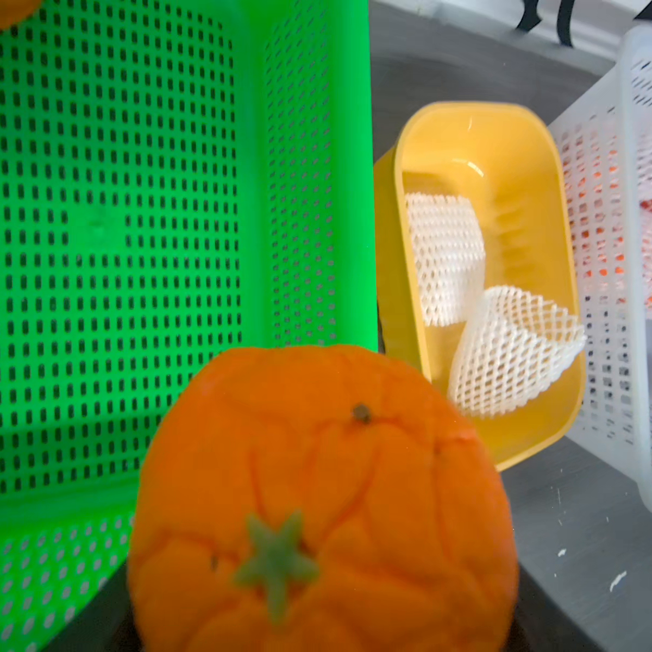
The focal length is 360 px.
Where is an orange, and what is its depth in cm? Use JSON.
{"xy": [321, 531], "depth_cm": 5.5}
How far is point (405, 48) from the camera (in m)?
0.314
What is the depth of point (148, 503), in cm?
6.0
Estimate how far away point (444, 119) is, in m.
0.258
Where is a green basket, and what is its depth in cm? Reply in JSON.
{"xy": [75, 200], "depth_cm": 21.4}
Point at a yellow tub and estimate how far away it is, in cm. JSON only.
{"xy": [477, 150], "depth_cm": 31.1}
